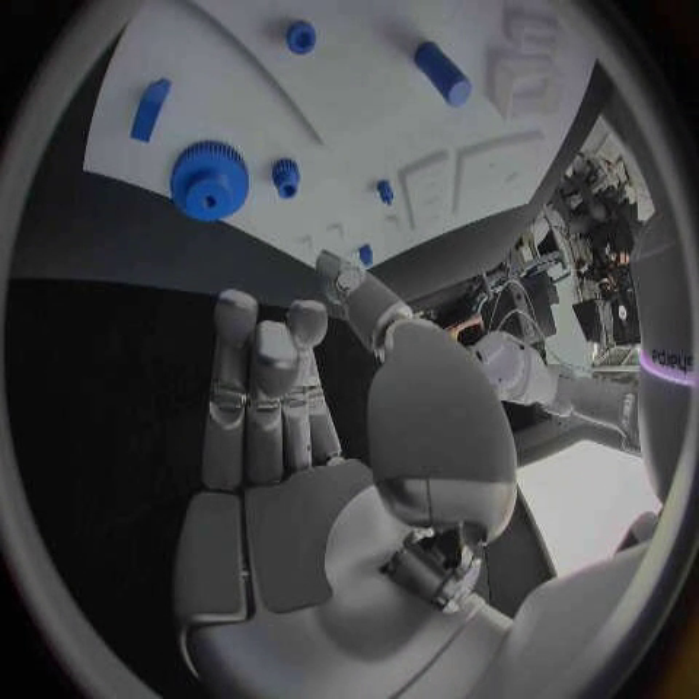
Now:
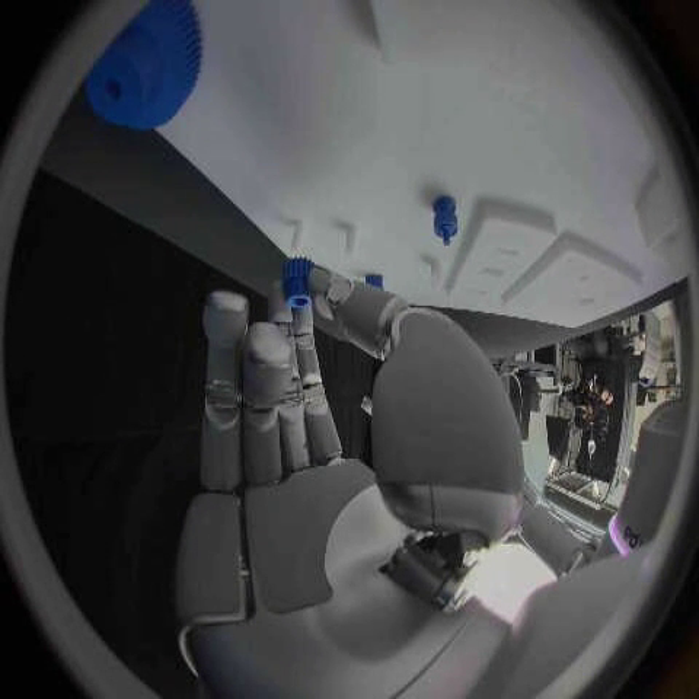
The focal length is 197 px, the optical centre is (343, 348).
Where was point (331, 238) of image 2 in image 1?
[329, 236]
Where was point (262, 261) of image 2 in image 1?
[287, 277]
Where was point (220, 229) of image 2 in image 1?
[256, 267]
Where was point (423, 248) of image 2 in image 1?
[383, 214]
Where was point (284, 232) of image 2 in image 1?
[302, 247]
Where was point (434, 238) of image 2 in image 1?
[384, 205]
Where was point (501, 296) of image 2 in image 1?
[451, 211]
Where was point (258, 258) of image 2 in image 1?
[283, 276]
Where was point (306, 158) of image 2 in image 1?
[306, 202]
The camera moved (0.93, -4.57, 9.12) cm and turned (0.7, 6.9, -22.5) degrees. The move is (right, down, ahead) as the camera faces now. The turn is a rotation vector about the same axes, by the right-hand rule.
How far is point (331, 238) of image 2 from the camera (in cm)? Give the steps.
Same point in image 1: (329, 236)
Lens distortion: too large to triangulate
Depth ≈ 15.3 cm
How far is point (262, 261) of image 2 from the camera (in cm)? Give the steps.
Same point in image 1: (287, 277)
Lens distortion: too large to triangulate
Depth ≈ 22.0 cm
